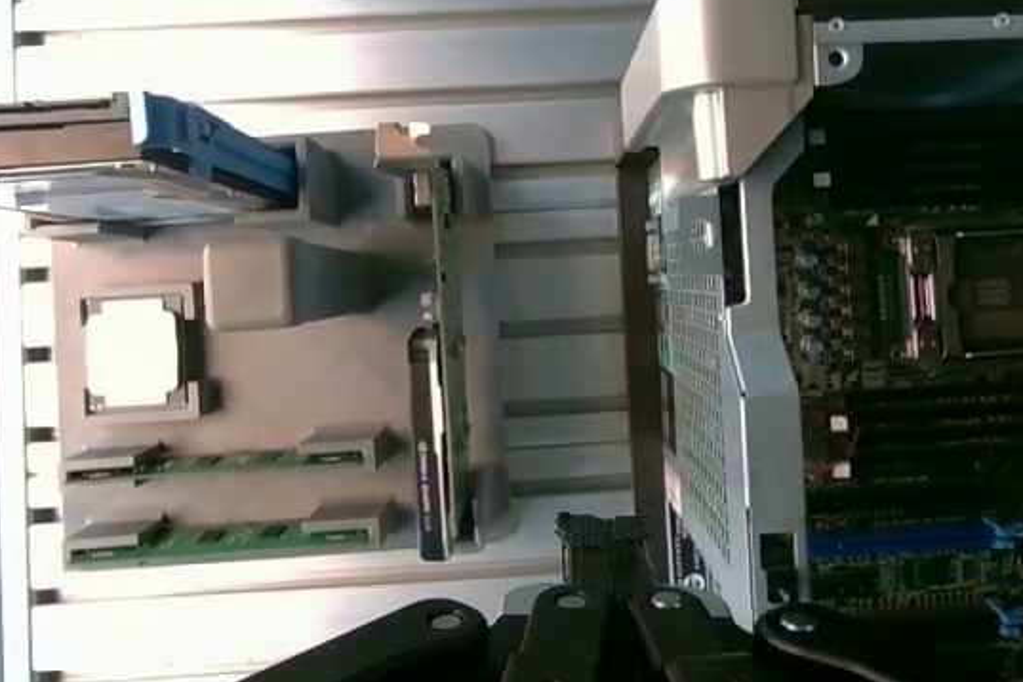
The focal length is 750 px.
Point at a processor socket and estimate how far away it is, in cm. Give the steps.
Position in the image: (991, 290)
Endpoints: (982, 226), (991, 357)
Span in pixels = √((991 − 982)² + (357 − 226)²) = 131 px
Real span ≈ 6.4 cm
Depth = focal length × real span ÷ span in pixels = 750 × 6.4 ÷ 131 = 36.6 cm
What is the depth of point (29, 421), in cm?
37.1
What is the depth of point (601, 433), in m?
0.379
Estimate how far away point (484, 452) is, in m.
0.371
